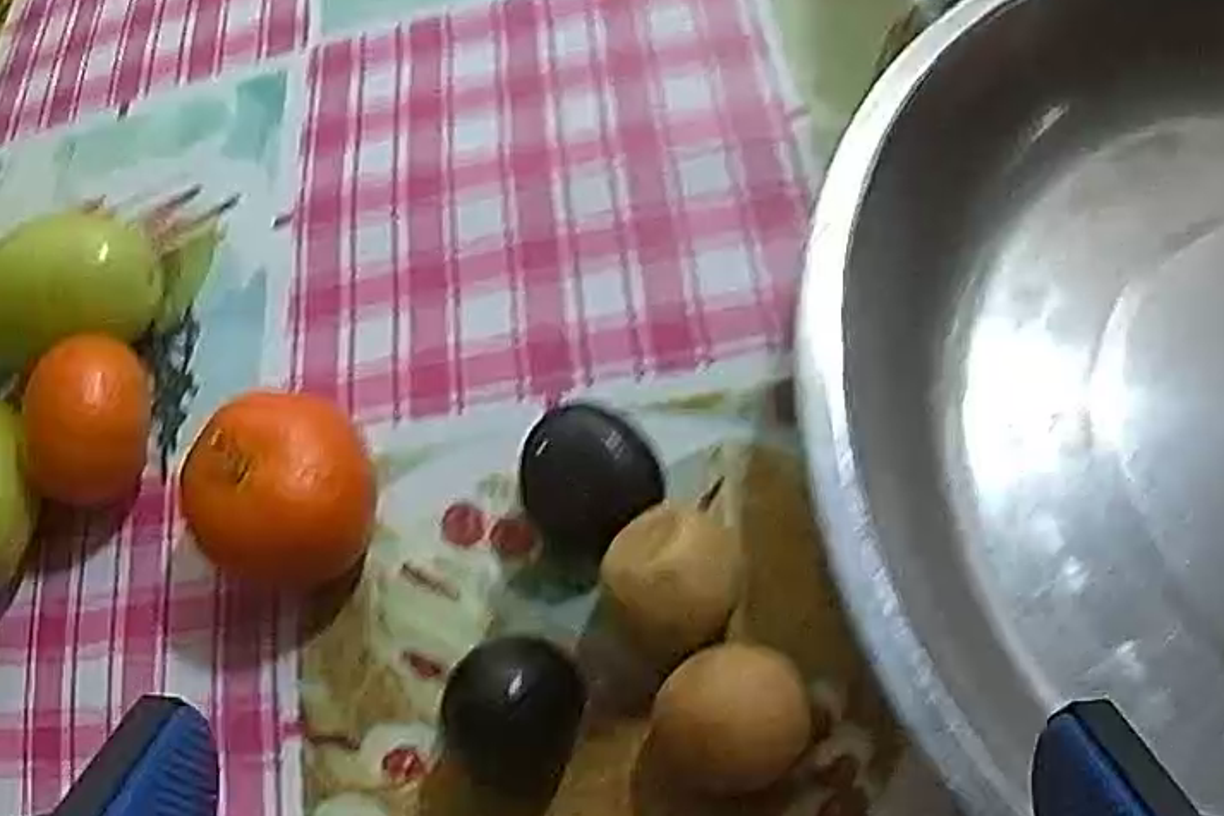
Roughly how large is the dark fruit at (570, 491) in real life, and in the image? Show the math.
Physical span ≈ 2.6 cm
Edge pixels: (535, 529), (632, 426)
Span in the image = √((632 - 535)² + (529 - 426)²) = 141 px
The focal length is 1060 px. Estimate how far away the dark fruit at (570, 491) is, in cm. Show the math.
Distance from the camera = focal length × physical span / span in the image = 1060 × 2.6 / 141 = 19.5 cm
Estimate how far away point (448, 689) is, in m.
0.174
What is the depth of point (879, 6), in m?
0.249
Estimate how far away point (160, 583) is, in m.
0.216
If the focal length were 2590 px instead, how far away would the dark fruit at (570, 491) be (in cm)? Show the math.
Distance from the camera = focal length × physical span / span in the image = 2590 × 2.6 / 141 = 47.8 cm
